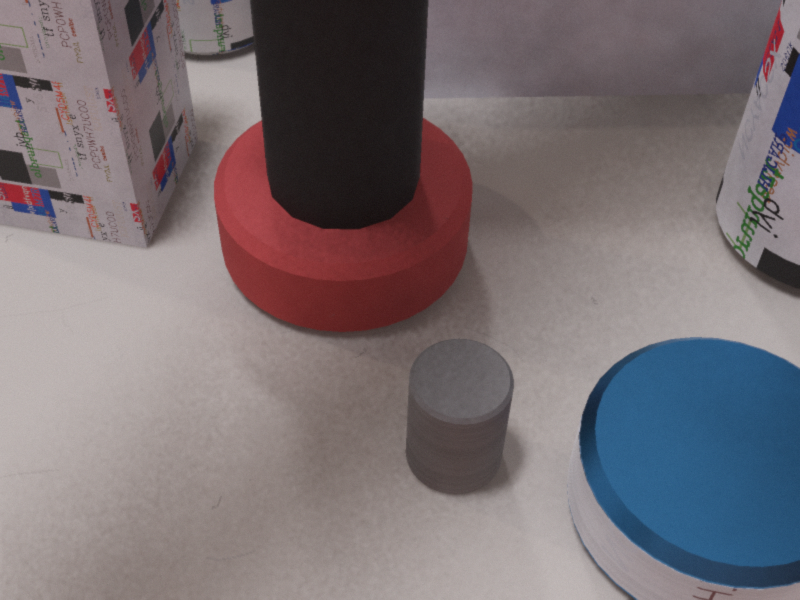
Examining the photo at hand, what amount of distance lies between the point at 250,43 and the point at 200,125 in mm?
51

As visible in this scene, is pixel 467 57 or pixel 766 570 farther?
pixel 467 57

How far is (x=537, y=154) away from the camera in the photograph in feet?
1.48

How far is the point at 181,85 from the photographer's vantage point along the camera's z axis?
421 millimetres

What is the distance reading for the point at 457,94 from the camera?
1.543 feet

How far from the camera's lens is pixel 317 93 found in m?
0.33

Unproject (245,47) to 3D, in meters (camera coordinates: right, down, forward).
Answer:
(-0.068, -0.111, 0.491)

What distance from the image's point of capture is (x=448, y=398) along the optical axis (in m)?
0.32

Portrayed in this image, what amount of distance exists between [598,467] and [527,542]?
39 mm

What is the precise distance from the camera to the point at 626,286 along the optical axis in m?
0.41

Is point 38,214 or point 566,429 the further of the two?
point 38,214

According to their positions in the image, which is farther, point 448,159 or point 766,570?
point 448,159

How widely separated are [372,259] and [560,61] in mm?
148

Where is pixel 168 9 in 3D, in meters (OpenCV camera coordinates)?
(-0.082, -0.103, 0.394)

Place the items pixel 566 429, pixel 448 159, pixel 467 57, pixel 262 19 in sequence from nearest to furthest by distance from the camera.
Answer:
pixel 262 19
pixel 566 429
pixel 448 159
pixel 467 57

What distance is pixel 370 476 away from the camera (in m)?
0.35

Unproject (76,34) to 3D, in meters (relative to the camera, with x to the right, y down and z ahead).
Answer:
(-0.099, -0.081, 0.340)

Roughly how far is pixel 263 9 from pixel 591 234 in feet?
0.54

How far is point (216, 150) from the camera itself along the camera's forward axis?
448 mm

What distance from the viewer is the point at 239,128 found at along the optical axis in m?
0.46

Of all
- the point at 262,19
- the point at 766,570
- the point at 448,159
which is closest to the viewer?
the point at 766,570

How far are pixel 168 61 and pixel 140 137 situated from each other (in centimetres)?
3.4

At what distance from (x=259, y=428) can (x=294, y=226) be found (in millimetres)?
68
